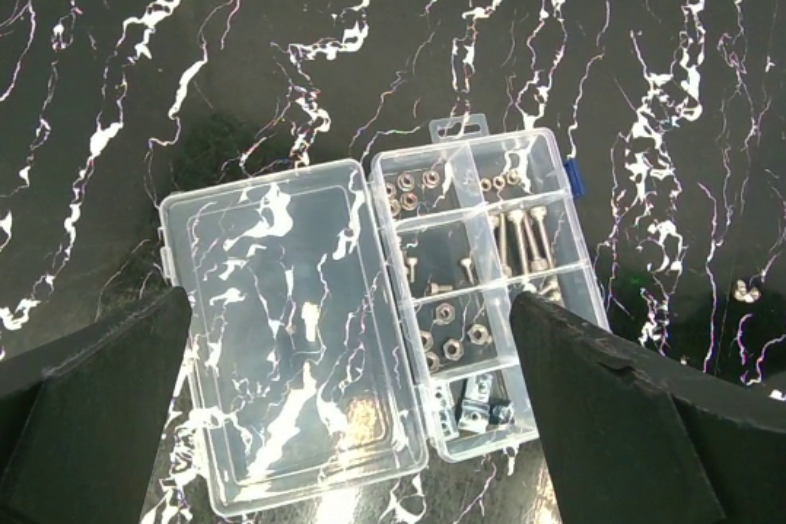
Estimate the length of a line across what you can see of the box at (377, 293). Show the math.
Physical span ≈ 21.2 cm
Opposite edges: (342, 161), (423, 467)
Span in the image = √((423 − 342)² + (467 − 161)²) = 317 px
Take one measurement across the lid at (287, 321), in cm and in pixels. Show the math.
Physical span ≈ 20.9 cm
Opposite edges: (257, 179), (323, 492)
Span in the image = √((323 − 257)² + (492 − 179)²) = 320 px
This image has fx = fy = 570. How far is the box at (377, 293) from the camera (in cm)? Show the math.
Distance = focal length × physical span ÷ span in the image = 570 × 21.2 ÷ 317 = 38.1 cm
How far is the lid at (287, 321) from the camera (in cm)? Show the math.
Distance = focal length × physical span ÷ span in the image = 570 × 20.9 ÷ 320 = 37.2 cm
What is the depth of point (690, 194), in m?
0.454
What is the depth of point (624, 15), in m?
0.478
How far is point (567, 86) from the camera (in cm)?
45.3
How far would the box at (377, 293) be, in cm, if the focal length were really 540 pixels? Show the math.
Distance = focal length × physical span ÷ span in the image = 540 × 21.2 ÷ 317 = 36.1 cm
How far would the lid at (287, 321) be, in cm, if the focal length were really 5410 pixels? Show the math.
Distance = focal length × physical span ÷ span in the image = 5410 × 20.9 ÷ 320 = 353.3 cm
